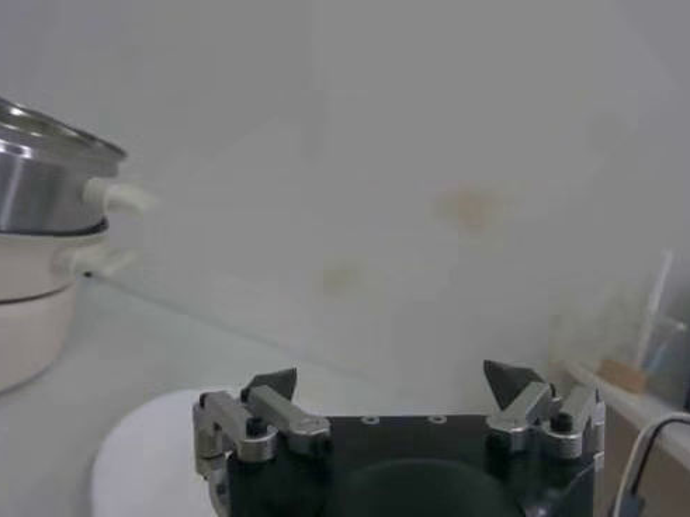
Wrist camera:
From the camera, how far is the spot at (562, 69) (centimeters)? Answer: Depth: 68.1 cm.
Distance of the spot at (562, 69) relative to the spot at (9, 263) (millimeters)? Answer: Estimated: 724 mm.
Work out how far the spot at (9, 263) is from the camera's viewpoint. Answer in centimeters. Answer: About 36.2 cm from the camera.
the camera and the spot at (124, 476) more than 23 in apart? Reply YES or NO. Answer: NO
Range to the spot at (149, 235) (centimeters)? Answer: I'd say 72.6 cm.
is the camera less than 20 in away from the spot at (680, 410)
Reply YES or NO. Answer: NO
